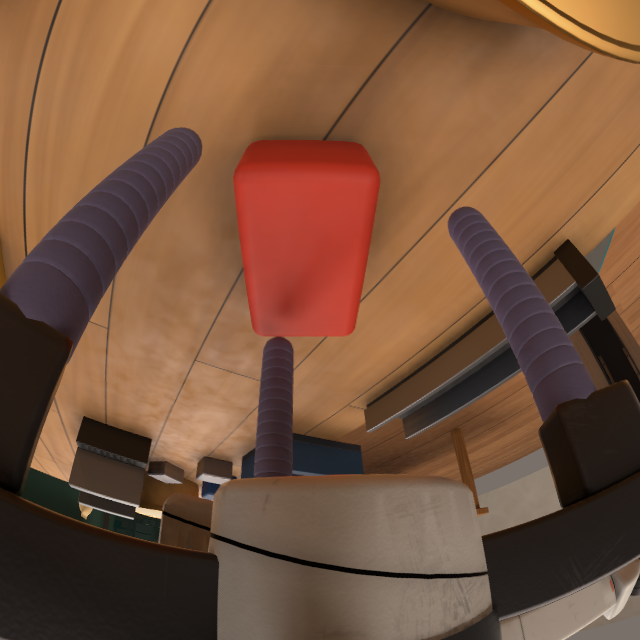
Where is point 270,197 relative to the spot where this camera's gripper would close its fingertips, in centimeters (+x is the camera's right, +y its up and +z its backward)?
(-1.7, 1.9, 0.8)

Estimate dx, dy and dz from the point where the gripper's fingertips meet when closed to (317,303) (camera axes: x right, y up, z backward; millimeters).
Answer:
(2, -24, -40)

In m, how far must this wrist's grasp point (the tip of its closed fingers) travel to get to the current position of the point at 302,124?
0.071

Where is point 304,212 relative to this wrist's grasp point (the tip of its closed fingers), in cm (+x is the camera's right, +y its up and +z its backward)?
(-0.3, 1.4, 0.1)

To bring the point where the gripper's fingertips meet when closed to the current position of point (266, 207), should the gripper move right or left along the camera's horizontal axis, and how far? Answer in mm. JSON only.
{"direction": "left", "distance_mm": 19}

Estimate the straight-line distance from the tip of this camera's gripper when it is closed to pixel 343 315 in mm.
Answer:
59

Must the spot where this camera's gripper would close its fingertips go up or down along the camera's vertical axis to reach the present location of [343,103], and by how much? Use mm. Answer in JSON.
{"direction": "up", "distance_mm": 78}

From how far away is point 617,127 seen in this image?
0.128 metres

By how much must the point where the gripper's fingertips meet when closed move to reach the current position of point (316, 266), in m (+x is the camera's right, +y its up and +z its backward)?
(0.002, -0.007, -0.021)

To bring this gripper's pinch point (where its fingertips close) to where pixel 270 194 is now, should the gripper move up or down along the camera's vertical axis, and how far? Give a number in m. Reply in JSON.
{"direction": "up", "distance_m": 0.020}

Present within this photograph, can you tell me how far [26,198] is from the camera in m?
0.153

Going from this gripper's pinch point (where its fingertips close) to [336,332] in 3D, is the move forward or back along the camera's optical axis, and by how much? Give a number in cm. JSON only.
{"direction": "forward", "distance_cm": 5.8}

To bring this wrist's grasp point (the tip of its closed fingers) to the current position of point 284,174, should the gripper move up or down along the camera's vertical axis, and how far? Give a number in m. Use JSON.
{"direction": "up", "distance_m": 0.026}

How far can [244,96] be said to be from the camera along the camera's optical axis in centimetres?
13.5

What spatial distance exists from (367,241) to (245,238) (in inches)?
2.26

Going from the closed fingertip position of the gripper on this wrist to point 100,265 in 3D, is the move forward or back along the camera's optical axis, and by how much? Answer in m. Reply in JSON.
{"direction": "back", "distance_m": 0.090}

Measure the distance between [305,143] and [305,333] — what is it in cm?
10.8

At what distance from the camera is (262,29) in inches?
4.30

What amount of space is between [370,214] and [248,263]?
6.3 cm

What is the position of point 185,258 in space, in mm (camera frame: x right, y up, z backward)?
(-93, 42, -208)
